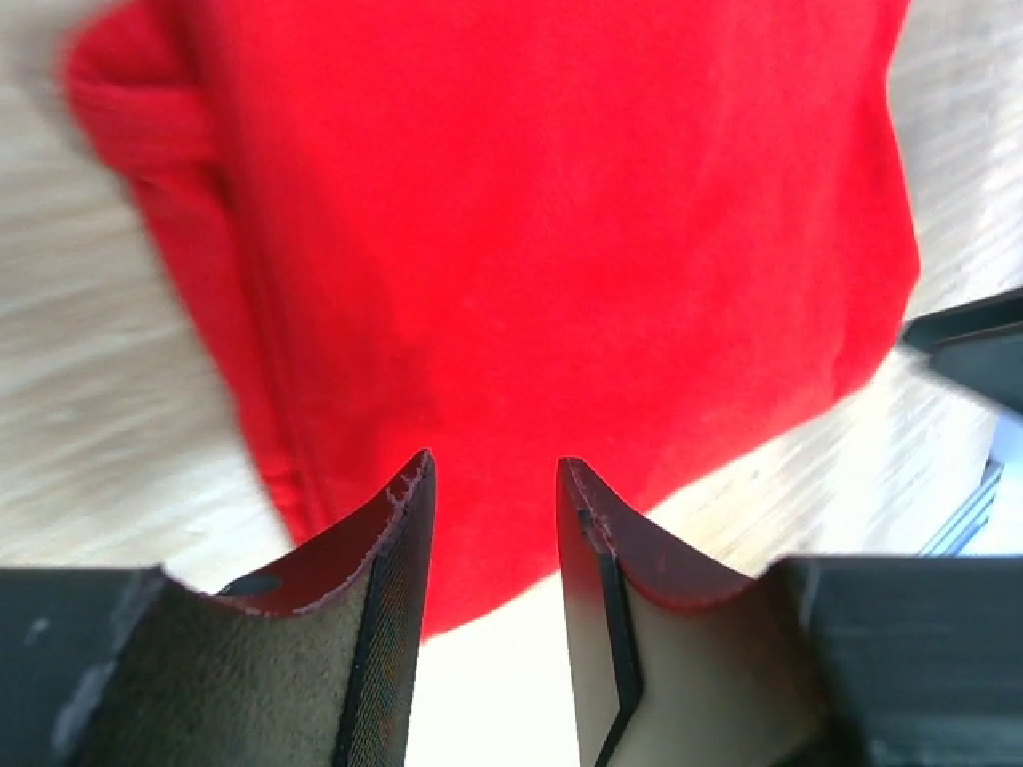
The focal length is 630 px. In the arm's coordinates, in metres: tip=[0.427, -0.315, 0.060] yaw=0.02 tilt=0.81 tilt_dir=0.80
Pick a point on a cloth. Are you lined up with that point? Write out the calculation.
Cloth: at (528, 240)
Where the gripper would land if lowered straight down: (436, 425)
Gap right in the image ≈ 0.028 m
Gap up in the image ≈ 0.047 m
Image right, in the arm's axes = (cos(yaw), sin(yaw)) = (cos(0.02), sin(0.02)) = (1.000, 0.020)
Image up, in the arm's axes = (-sin(yaw), cos(yaw)) = (-0.020, 1.000)
Move = gap right × image right + gap up × image up = 0.028 × (1.000, 0.020) + 0.047 × (-0.020, 1.000) = (0.027, 0.048) m
New position = tip + move = (0.427, -0.315) + (0.027, 0.048) = (0.454, -0.267) m
Distance to move = √(0.027² + 0.048²) = 0.055 m
Lined up (within 0.02 m)? 0.055 ≥ 0.02, so no
